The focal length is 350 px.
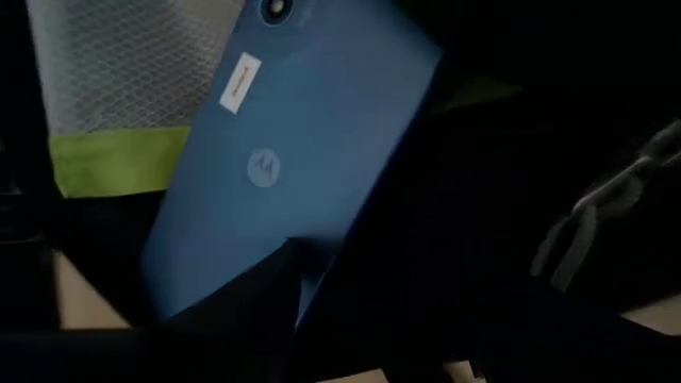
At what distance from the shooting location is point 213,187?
11.9cm

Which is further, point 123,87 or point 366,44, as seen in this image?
point 123,87

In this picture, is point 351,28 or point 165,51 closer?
point 351,28

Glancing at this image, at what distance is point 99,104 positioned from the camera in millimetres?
131

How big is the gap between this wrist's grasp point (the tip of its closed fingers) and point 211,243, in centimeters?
5.8

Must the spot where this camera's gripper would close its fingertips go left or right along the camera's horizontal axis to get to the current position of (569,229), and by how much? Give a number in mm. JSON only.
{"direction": "right", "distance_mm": 70}

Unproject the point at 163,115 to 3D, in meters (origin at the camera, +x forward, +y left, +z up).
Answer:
(0.139, 0.073, 0.032)

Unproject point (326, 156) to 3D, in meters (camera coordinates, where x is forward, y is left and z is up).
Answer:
(0.101, 0.005, 0.011)

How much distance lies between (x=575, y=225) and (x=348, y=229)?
0.084 metres

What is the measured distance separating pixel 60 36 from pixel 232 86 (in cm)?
7.0

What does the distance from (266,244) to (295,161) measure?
0.092ft

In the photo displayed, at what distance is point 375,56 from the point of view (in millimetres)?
92

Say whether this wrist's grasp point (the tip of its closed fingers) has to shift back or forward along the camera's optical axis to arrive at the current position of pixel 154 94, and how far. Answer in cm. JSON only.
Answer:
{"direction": "forward", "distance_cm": 2.8}

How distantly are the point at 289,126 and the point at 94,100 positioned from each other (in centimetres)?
8.4

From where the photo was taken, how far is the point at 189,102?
0.465 ft

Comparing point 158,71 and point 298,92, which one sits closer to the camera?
point 298,92

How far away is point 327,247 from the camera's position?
0.100 metres

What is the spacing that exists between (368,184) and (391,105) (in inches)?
0.86

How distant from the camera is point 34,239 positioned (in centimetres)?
29.7

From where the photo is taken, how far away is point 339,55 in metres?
0.097

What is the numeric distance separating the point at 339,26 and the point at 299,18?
14 millimetres

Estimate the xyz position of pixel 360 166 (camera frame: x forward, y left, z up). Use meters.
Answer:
(0.097, -0.004, 0.008)

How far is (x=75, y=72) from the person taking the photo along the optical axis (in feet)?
0.416

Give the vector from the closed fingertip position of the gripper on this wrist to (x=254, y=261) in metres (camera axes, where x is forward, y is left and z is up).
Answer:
(0.003, 0.040, -0.003)

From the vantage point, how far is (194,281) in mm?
125
